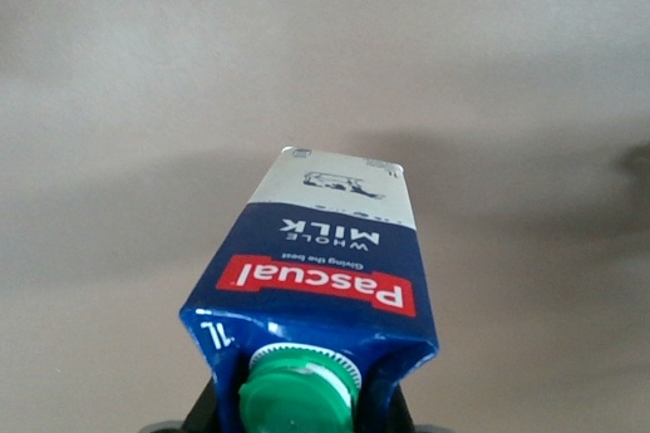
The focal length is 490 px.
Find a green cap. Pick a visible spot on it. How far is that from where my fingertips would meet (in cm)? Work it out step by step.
Where the fingertips would meet: pixel (304, 417), depth ≈ 16.4 cm
Green cap: pixel (299, 394), depth ≈ 11.7 cm
Forward = object depth - fingertip depth = 11.7 - 16.4 = -4.7 cm
Right of the fingertips ≈ 0.2 cm
Down from the fingertips ≈ -2.3 cm
Straight-line distance = sqrt(forward^2 + right^2 + down^2) = sqrt((-4.7)^2 + 0.2^2 + (-2.3)^2) = 5.2 cm
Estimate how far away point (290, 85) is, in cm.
42.1
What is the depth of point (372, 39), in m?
0.409
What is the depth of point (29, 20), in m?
0.400
